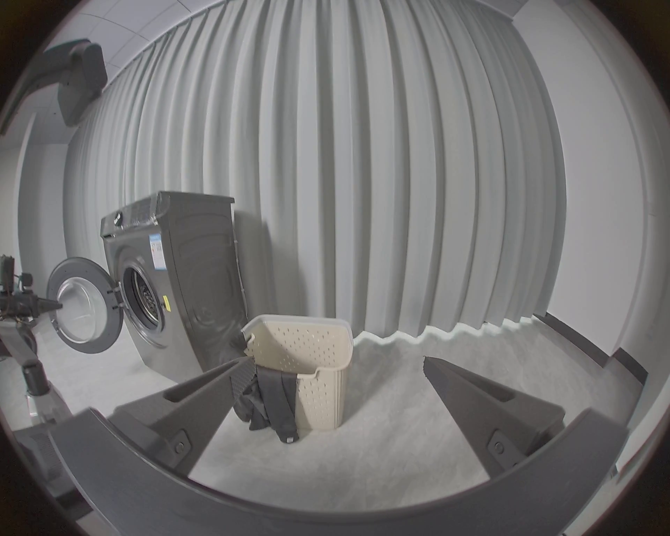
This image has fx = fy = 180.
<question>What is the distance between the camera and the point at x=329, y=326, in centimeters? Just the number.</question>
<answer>68</answer>
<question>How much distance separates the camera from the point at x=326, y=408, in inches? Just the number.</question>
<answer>19</answer>
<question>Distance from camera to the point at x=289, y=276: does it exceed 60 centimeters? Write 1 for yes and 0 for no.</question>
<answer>1</answer>
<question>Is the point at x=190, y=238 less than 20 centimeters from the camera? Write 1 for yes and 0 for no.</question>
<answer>0</answer>
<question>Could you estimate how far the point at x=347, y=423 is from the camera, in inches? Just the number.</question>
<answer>22</answer>
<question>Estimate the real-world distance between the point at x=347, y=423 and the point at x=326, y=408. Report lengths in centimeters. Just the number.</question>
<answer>18</answer>
